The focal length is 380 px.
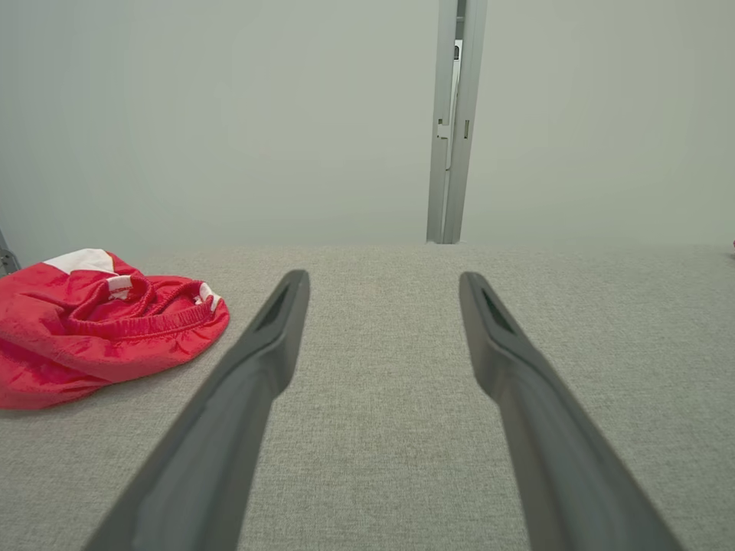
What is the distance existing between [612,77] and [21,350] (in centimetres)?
94.5

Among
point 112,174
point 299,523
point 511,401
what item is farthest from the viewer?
point 112,174

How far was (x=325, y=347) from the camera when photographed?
0.32m

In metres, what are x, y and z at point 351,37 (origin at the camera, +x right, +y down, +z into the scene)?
(-0.030, -0.439, 0.665)

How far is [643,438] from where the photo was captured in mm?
244

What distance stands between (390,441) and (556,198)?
742 mm

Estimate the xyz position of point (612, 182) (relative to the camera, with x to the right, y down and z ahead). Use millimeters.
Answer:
(529, -202, 787)

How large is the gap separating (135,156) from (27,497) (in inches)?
28.89

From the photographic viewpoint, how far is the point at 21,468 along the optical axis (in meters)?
0.23

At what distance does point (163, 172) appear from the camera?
0.79 meters

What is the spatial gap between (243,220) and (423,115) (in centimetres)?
45.2

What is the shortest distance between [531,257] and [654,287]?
0.13m

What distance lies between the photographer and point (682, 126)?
72.8 centimetres

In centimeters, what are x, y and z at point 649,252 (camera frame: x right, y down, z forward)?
(38.9, -3.2, 50.3)

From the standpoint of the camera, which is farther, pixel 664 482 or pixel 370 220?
pixel 370 220

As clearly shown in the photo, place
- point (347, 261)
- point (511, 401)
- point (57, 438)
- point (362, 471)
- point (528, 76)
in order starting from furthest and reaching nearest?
point (528, 76), point (347, 261), point (57, 438), point (362, 471), point (511, 401)

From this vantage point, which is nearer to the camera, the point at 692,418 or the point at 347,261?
the point at 692,418

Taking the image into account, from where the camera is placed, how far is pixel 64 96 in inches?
28.04

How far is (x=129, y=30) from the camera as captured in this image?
2.163 feet

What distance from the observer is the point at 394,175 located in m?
0.79

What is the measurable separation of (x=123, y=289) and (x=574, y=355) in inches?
16.36

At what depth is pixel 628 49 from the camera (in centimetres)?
66.3

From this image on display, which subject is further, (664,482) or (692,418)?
(692,418)
